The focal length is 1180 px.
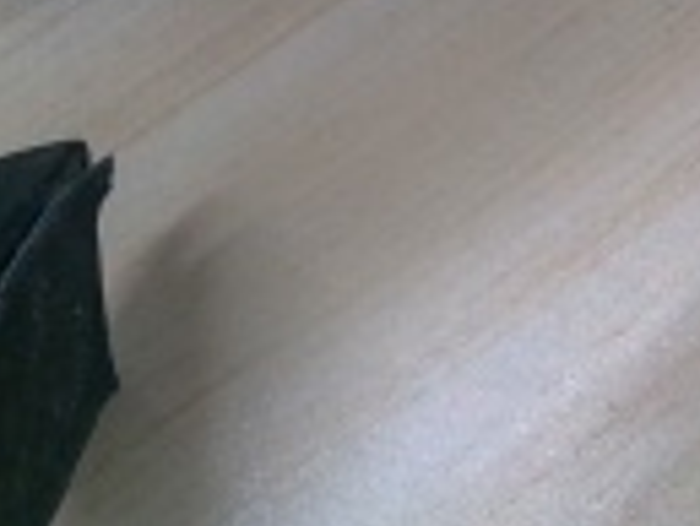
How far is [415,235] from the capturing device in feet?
0.37

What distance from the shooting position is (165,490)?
104 millimetres

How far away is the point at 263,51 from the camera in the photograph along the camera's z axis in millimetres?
120

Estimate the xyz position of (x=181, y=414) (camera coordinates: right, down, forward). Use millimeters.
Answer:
(-15, 13, 106)

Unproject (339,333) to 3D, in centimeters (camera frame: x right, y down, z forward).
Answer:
(-0.1, 0.6, 10.9)

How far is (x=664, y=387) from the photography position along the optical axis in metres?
0.10

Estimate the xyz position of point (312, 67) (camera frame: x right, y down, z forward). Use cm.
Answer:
(-0.4, -2.0, 12.0)

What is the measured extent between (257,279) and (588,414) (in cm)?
3.2

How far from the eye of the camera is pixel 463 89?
0.387 ft

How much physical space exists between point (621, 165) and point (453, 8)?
2.5cm

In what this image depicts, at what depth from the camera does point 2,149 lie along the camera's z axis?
11.7 cm

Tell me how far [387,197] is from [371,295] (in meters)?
0.01

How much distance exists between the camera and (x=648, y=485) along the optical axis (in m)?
0.10

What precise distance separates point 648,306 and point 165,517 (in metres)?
0.05

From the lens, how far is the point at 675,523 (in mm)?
101

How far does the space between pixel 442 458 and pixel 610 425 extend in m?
0.01

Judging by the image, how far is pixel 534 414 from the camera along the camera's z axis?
0.10m
